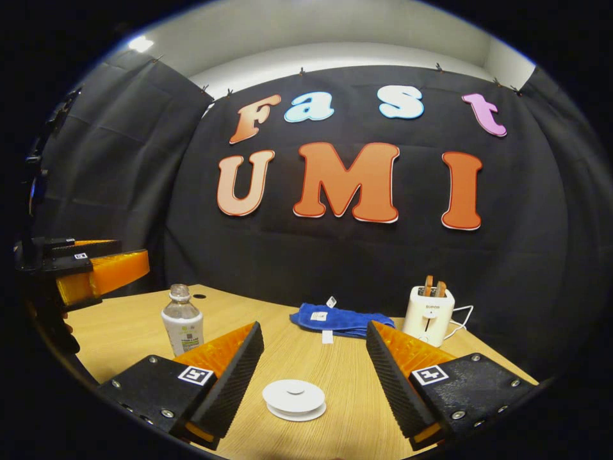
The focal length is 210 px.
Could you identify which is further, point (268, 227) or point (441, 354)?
point (268, 227)

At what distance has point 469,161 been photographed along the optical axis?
51.2cm

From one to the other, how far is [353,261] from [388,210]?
0.752ft

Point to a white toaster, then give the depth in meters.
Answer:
[430,313], 0.382 meters

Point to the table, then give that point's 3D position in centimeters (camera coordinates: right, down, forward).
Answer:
[344,371], at (7.7, 33.9, 33.3)

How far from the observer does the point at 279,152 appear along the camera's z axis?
0.807 meters

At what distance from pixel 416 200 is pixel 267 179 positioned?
573 millimetres

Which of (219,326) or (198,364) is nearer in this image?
(198,364)

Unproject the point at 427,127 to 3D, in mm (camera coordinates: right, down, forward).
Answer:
(451, -444, 586)

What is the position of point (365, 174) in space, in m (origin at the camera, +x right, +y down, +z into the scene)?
(0.203, -0.220, 0.669)

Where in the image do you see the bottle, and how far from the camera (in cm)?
(182, 322), 20.3 cm

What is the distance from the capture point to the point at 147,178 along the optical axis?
2.451 ft

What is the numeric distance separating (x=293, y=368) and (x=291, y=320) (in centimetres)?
26.1

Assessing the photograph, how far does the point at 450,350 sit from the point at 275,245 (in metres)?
0.717

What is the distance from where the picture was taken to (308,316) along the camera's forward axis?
0.615 metres

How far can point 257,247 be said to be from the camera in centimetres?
79.9

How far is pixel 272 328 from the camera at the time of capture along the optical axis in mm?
541

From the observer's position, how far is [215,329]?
1.532ft

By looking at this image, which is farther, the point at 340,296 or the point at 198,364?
the point at 340,296

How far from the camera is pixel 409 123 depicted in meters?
0.618

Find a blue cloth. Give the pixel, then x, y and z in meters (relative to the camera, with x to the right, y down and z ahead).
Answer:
[337, 320], at (0.097, 0.320, 0.582)
